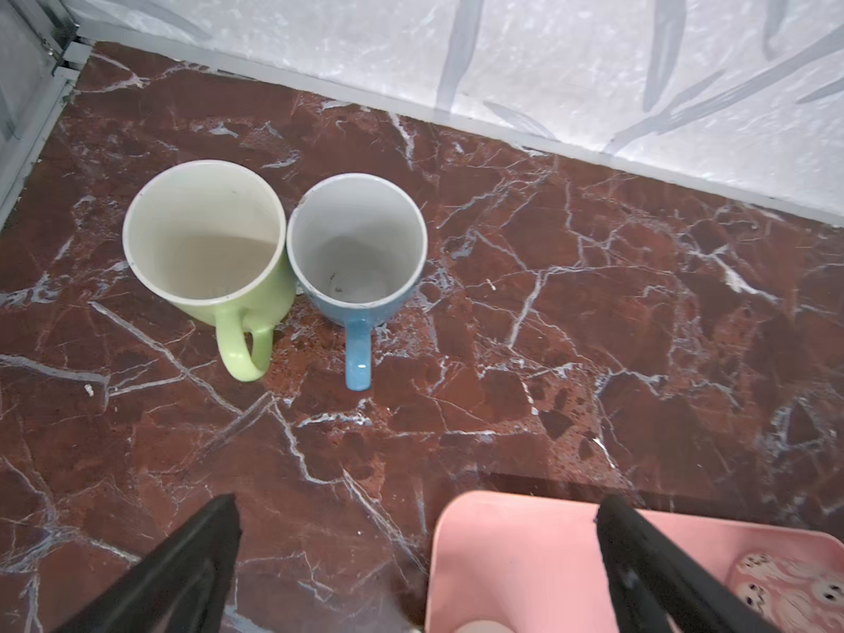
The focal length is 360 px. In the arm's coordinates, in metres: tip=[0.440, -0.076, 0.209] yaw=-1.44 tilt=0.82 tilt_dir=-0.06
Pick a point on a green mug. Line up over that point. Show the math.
Green mug: pixel (205, 241)
Going straight down, the gripper lands at: (372, 471)
Offset right in the picture ≈ -0.125 m
Offset up in the picture ≈ 0.144 m
Picture right, in the arm's axes = (cos(yaw), sin(yaw)) = (cos(-1.44), sin(-1.44)) = (0.130, -0.991)
Picture up, in the arm's axes = (-sin(yaw), cos(yaw)) = (0.991, 0.130)
Move = offset right · picture right + offset up · picture up = -0.125 · (0.130, -0.991) + 0.144 · (0.991, 0.130) = (0.126, 0.143) m
New position = tip + move = (0.440, -0.076) + (0.126, 0.143) = (0.566, 0.067) m
Distance to move = √(0.126² + 0.143²) = 0.191 m
Lined up before the move (within 0.02 m)? 0.191 ≥ 0.02, so no
